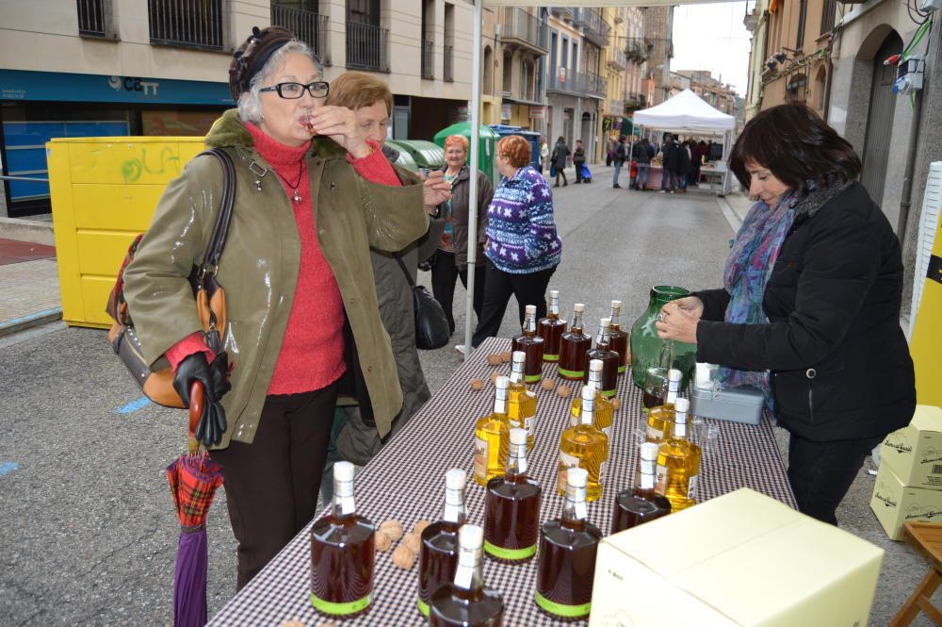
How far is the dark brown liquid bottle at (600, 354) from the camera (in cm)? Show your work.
Edge pixels: (608, 319), (603, 395)
True size ≈ 25.8 cm
Apparent size = √((608 - 603)² + (395 - 319)²) = 76 px
Focal length ≈ 730 px
Distance from the camera = focal length · true size / apparent size = 730 · 25.8 / 76 = 247.8 cm
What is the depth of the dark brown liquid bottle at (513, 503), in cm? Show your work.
Edge pixels: (519, 427), (508, 562)
True size ≈ 28.2 cm
Apparent size = √((519 - 508)² + (562 - 427)²) = 135 px
Distance from the camera = focal length · true size / apparent size = 730 · 28.2 / 135 = 152.5 cm
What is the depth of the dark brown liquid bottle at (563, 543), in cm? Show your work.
Edge pixels: (580, 467), (557, 618)
True size ≈ 28.3 cm
Apparent size = √((580 - 557)² + (618 - 467)²) = 153 px
Distance from the camera = focal length · true size / apparent size = 730 · 28.3 / 153 = 135.0 cm
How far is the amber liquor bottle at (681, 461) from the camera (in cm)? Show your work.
Edge pixels: (681, 397), (678, 511)
True size ≈ 27.2 cm
Apparent size = √((681 - 678)² + (511 - 397)²) = 114 px
Distance from the camera = focal length · true size / apparent size = 730 · 27.2 / 114 = 174.2 cm
